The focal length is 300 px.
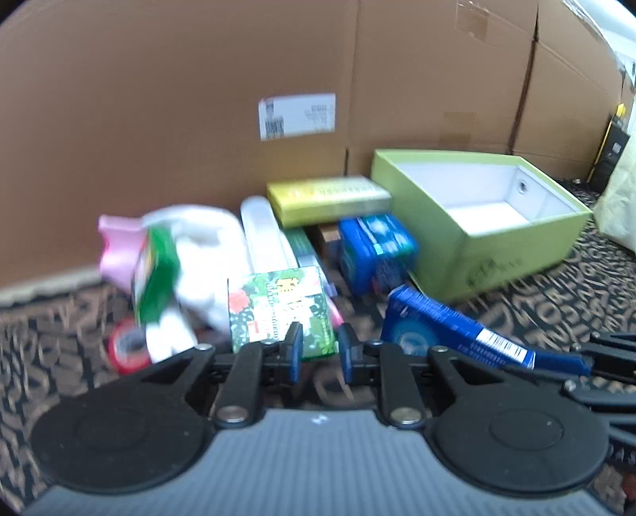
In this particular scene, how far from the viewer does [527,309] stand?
255mm

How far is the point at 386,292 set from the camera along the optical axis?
0.893 ft

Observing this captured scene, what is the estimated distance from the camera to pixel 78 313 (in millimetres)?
219

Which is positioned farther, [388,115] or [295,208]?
[388,115]

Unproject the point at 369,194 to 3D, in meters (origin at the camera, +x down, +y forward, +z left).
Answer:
(-0.065, 0.299, -0.053)

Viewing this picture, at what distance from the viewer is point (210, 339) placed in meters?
0.22

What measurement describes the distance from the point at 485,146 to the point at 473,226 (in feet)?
0.52

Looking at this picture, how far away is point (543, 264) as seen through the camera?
30.0 centimetres

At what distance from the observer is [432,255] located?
26.7 centimetres

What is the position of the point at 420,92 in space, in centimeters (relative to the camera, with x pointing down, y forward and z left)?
(-20.4, 30.8, -12.6)

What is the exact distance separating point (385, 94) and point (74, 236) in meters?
0.39

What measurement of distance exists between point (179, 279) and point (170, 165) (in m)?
0.14

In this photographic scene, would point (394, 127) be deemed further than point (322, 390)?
Yes

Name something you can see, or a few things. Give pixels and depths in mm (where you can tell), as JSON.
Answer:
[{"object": "pale bag", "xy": [620, 199]}, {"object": "blue pack", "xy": [376, 250], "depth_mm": 248}, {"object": "red tape roll", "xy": [127, 349], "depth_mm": 190}, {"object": "tall cardboard wall", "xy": [199, 119], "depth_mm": 245}, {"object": "yellow box", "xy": [330, 199], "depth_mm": 288}, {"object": "green flowered box", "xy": [280, 314]}]

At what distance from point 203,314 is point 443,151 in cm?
37.5

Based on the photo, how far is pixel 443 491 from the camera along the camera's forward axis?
0.120 feet

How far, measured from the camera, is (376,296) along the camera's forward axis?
0.27 metres

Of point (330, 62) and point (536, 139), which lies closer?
point (330, 62)
